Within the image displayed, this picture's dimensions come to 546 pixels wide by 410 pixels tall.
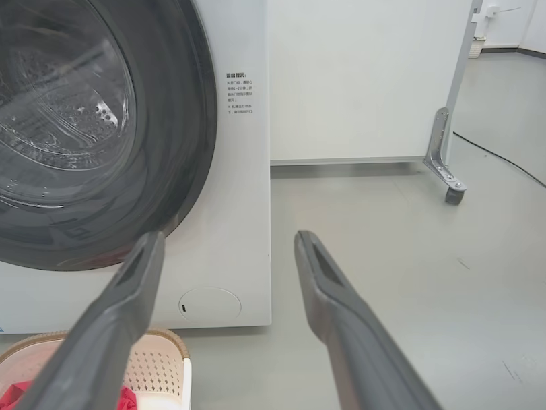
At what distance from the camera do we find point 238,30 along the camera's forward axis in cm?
36.2

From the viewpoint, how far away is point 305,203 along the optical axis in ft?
3.510

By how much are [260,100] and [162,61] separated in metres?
0.116

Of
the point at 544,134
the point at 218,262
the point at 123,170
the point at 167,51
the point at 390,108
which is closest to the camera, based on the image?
the point at 167,51

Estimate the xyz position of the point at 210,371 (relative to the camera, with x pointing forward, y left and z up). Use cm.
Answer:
(56.1, 11.1, -29.5)

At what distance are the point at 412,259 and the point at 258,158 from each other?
1.819 ft

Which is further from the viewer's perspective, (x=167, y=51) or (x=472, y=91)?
(x=472, y=91)

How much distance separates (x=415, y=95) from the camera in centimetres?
103.9

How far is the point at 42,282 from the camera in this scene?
0.510 m

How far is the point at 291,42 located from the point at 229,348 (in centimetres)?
80.1

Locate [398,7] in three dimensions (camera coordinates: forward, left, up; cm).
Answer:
(92.1, -31.9, 50.7)

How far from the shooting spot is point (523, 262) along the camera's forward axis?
2.623 ft

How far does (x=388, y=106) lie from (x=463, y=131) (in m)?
0.720

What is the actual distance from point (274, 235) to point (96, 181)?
1.827ft

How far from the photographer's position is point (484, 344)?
23.88 inches

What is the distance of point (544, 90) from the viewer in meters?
2.174

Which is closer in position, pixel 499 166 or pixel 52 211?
pixel 52 211

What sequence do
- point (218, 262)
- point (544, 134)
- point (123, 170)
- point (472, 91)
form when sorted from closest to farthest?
point (123, 170), point (218, 262), point (544, 134), point (472, 91)

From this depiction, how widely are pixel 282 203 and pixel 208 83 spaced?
0.720 meters

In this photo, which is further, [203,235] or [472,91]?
[472,91]

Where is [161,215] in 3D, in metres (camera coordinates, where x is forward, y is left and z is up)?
(0.435, 0.150, -0.014)

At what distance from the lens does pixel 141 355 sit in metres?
0.470

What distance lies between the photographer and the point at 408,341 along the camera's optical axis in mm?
613
